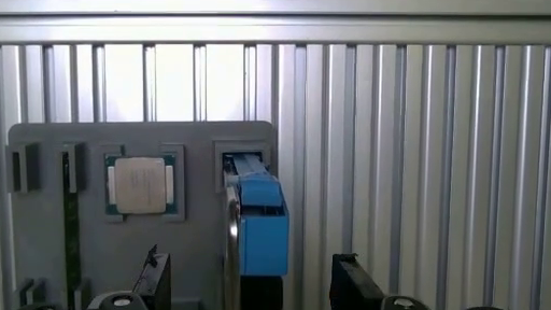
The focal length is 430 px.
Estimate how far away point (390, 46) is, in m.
0.338
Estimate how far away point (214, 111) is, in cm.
33.6
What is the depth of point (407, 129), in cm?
34.1
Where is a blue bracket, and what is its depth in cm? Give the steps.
Position in the image: (264, 239)
Edge pixels: (241, 217), (287, 210)
Size in pixels = sqrt((287 - 241)^2 + (217 - 210)^2) = 47 px
True size ≈ 2.1 cm
Depth = focal length * true size / size in pixels = 430 * 2.1 / 47 = 19.2 cm
